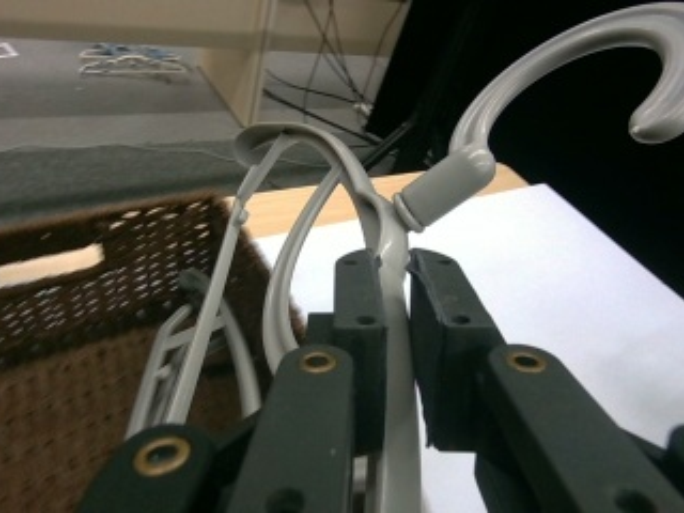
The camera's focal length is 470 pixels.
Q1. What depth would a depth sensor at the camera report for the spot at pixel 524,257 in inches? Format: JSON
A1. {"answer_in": 25.1}

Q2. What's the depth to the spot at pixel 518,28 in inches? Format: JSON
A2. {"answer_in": 54.4}

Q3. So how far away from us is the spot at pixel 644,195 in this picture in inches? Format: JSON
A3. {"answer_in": 43.3}

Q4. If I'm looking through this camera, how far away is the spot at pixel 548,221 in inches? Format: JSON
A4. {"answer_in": 28.6}

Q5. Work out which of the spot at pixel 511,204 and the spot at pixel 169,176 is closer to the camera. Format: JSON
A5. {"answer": "spot at pixel 511,204"}

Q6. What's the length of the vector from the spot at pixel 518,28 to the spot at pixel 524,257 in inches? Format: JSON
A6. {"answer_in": 41.5}

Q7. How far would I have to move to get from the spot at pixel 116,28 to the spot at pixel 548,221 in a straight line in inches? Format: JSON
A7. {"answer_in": 54.9}

